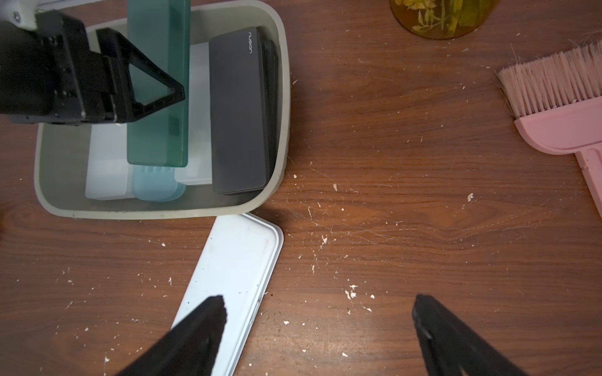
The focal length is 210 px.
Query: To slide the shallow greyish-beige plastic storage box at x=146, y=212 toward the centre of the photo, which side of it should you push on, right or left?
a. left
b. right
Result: a
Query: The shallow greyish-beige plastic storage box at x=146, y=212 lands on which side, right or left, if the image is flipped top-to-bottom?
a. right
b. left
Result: b
